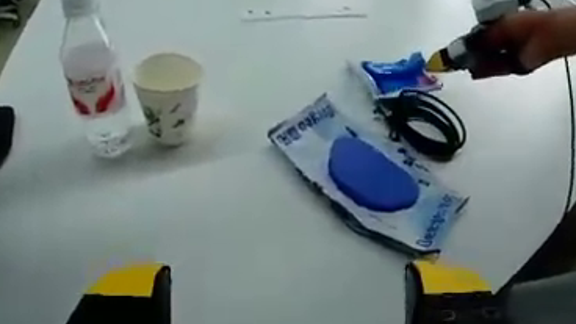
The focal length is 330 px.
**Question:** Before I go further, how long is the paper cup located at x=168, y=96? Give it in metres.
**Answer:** around 0.091 m

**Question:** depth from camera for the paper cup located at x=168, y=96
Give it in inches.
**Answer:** around 11.4 in

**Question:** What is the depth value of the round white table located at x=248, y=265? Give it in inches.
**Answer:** around 10.2 in

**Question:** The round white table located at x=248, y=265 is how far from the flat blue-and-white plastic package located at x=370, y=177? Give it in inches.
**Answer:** around 6.0 in

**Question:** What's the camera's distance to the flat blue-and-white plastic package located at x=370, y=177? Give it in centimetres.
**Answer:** around 33.3 cm

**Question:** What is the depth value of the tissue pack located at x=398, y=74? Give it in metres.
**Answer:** around 0.477 m

